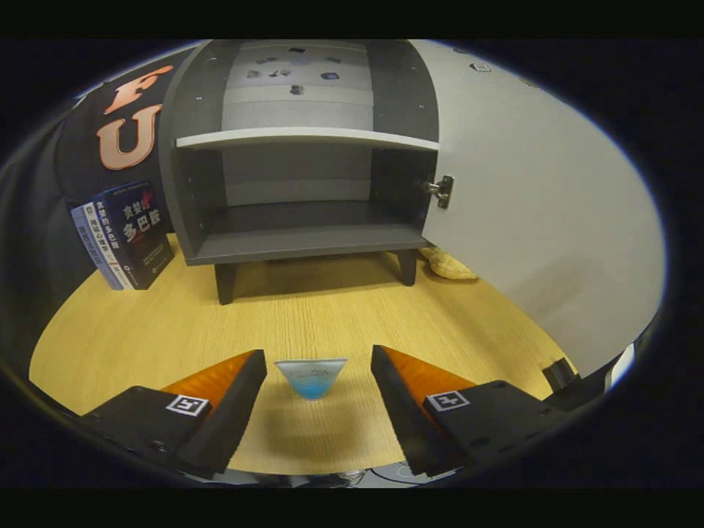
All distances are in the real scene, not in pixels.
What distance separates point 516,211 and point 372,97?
53.1cm

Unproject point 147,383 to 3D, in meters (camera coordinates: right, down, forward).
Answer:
(-0.290, 0.201, 0.210)

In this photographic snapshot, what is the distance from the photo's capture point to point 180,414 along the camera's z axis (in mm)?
51

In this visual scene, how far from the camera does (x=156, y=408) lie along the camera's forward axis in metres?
0.049

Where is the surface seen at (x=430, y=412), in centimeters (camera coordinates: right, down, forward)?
(3.3, 6.4, 7.2)

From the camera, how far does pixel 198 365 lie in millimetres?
266

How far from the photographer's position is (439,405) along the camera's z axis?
72mm

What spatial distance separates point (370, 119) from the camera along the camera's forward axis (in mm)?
557

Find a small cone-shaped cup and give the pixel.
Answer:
(312, 378)

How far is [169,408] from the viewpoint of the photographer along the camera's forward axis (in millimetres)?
52

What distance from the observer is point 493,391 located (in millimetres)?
75

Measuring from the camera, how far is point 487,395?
73mm
